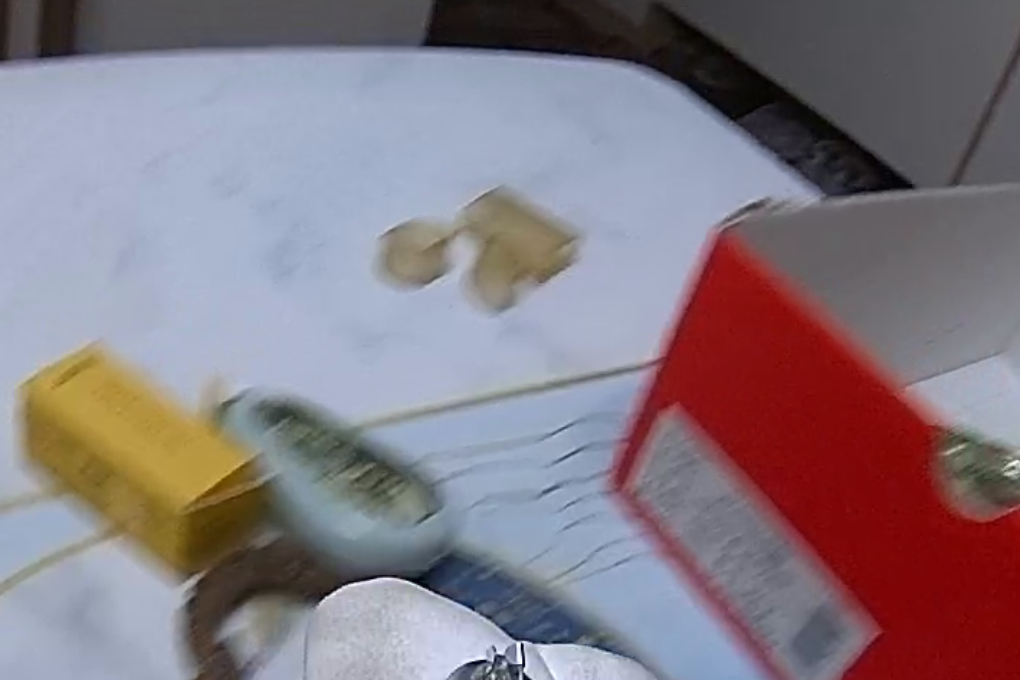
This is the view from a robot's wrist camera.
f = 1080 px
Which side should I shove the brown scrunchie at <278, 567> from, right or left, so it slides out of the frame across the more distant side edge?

left

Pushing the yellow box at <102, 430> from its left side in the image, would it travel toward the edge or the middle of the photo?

the middle

